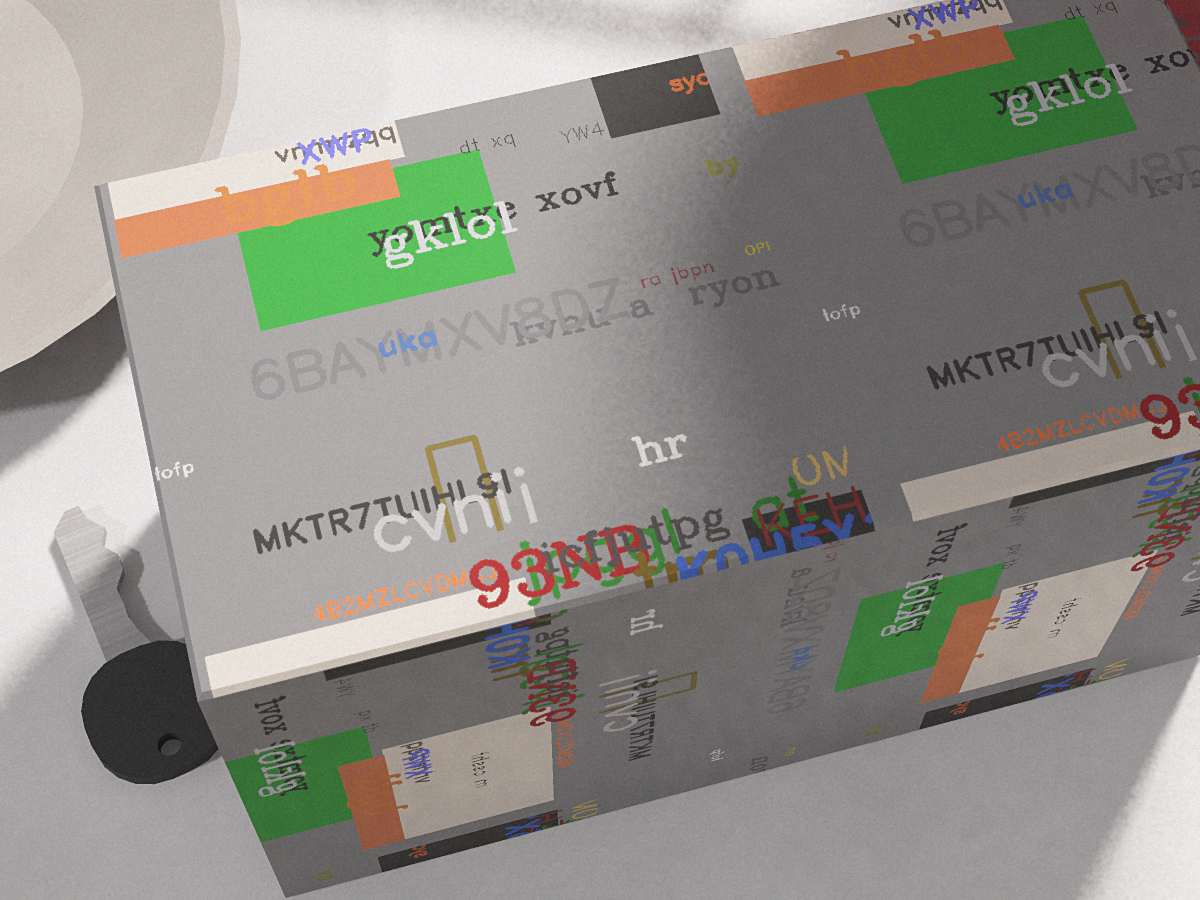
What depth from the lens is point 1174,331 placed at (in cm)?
29.0

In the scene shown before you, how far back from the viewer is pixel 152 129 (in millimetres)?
399

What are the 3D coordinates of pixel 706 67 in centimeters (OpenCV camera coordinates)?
(1.6, -5.6, 31.0)

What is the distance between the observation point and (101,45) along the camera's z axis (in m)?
0.415

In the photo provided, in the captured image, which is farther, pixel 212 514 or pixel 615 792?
pixel 615 792

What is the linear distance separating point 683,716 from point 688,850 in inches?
1.53

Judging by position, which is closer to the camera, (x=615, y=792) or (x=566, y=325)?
(x=566, y=325)

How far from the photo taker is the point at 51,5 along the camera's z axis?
1.386 feet

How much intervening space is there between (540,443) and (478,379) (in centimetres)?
1.3

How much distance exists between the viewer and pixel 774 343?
0.947 ft

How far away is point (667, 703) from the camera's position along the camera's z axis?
31.2 cm

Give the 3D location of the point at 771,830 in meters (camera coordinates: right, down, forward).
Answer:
(0.028, 0.063, 0.350)

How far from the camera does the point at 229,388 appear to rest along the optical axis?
285 mm

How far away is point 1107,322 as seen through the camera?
0.290 meters

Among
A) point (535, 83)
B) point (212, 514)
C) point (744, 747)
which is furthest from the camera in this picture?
point (535, 83)

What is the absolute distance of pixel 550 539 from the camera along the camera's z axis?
0.901 feet

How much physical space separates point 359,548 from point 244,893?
96 millimetres

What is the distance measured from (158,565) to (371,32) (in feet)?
0.401

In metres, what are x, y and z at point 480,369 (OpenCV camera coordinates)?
(-0.016, -0.011, 0.286)

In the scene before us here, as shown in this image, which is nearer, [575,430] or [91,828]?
[575,430]

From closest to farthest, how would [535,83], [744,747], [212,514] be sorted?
1. [212,514]
2. [744,747]
3. [535,83]

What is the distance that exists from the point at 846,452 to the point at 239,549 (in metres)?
0.081

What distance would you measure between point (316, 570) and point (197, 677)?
0.80 inches
